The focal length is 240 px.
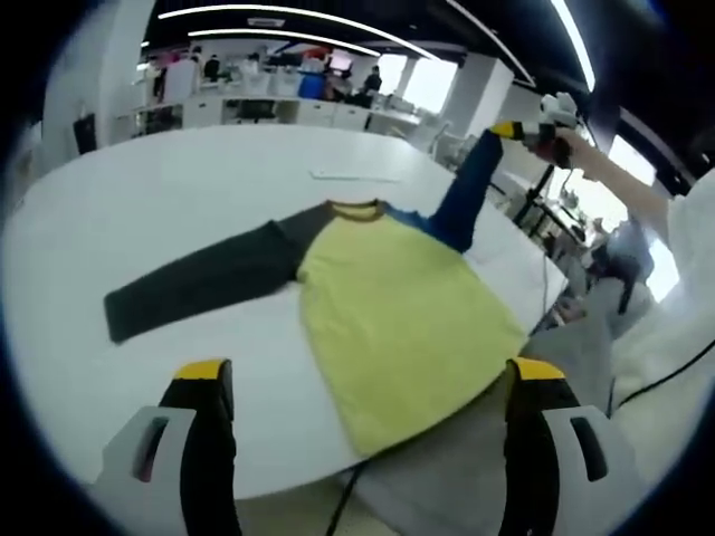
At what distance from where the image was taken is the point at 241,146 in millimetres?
635

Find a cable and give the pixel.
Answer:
(344, 501)

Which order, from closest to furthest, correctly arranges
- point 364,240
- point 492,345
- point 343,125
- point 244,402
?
point 244,402 < point 492,345 < point 364,240 < point 343,125

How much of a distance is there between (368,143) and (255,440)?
110.5cm

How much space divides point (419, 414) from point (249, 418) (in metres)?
0.186

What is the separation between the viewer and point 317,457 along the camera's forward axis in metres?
0.168

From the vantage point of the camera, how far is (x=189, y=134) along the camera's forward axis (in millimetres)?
651

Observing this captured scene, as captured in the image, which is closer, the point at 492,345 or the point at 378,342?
the point at 378,342

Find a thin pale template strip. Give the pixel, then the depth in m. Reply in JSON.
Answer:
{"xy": [358, 176], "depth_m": 0.656}

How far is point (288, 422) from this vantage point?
187 millimetres

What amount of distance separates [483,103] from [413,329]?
461.3 centimetres

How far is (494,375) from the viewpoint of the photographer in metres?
0.289

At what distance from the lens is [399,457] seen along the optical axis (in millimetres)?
185

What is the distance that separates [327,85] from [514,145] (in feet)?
13.252

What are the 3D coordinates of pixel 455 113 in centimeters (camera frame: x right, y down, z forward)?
(170.6, -286.0, 370.3)

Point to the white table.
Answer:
(158,166)

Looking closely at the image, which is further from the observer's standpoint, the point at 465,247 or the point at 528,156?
the point at 528,156

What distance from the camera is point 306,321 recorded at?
0.282m

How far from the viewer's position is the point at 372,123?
122.15 inches

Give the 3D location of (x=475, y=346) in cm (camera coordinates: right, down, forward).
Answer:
(16.9, 13.3, 32.5)
